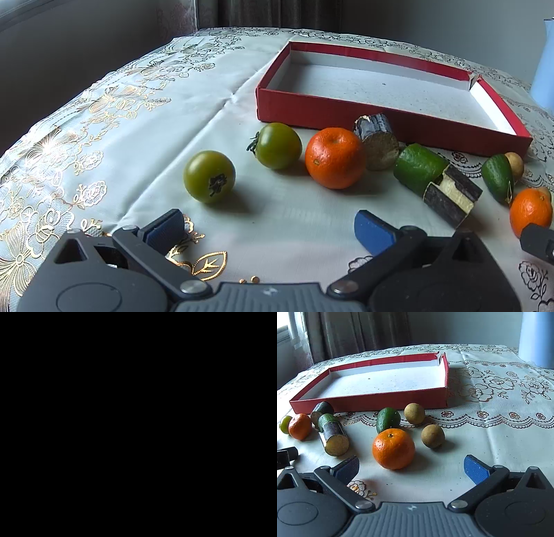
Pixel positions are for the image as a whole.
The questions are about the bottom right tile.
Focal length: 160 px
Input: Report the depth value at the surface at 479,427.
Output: 205 mm.
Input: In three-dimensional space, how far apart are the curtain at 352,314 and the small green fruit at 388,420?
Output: 939 mm.
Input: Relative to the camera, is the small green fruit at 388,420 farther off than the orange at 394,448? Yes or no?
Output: Yes.
